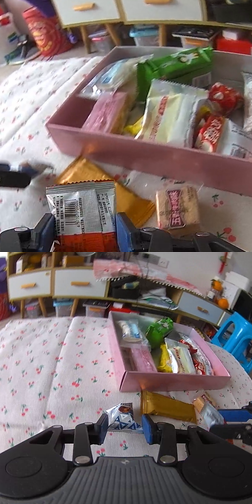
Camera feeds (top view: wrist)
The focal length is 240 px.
Need depth of the barcode at (71, 212) from the camera. -> approximately 4.9 inches
Which is nearer to the camera, would you say: the point at (98, 112) or the point at (169, 24)? -> the point at (98, 112)
Check whether the distance from the camera to the point at (158, 42) is below 30 inches. True or false? -> false
How far away from the viewer does the point at (221, 196) sit? -> approximately 8.1 inches
what's the gap in depth from the point at (148, 190) to the point at (219, 46) -> approximately 28.7 inches
Work out how far the point at (39, 247) is from the camera's viewpoint. -> approximately 3.2 inches
Kindly provide the distance between the barcode at (71, 212) and the point at (39, 247). -> approximately 1.7 inches
